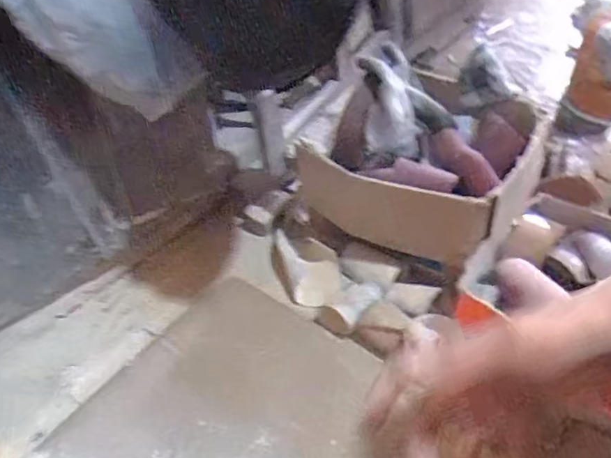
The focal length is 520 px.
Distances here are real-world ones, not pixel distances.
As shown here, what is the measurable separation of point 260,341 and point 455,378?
1.260 ft

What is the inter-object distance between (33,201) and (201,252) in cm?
28.5

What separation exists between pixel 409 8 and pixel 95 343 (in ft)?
3.032

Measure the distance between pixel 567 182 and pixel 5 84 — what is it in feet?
2.131

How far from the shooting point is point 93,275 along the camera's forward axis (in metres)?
0.710

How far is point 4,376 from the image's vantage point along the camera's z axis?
64.1 cm

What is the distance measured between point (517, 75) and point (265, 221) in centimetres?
76.1

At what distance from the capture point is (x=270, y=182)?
0.794 metres

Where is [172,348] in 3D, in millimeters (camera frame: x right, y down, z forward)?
(-163, 146, 643)

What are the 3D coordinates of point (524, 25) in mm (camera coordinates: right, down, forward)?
(600, -559, 1413)

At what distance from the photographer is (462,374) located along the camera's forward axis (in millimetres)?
287

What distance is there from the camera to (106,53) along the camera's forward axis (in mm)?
480

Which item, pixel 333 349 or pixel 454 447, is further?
pixel 333 349

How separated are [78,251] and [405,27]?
0.861 metres

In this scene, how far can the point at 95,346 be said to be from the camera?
26.20 inches

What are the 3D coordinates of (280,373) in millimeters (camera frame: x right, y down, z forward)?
(-30, 169, 612)

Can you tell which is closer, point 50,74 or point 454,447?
point 454,447

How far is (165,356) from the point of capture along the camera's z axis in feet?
2.086

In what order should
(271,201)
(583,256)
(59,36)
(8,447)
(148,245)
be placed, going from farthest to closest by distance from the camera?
(271,201) > (148,245) > (583,256) > (8,447) > (59,36)

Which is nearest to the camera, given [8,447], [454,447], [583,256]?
[454,447]

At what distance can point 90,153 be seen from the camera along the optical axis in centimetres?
57.7

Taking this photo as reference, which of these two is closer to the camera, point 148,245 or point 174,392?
point 174,392

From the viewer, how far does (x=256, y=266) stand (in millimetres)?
775
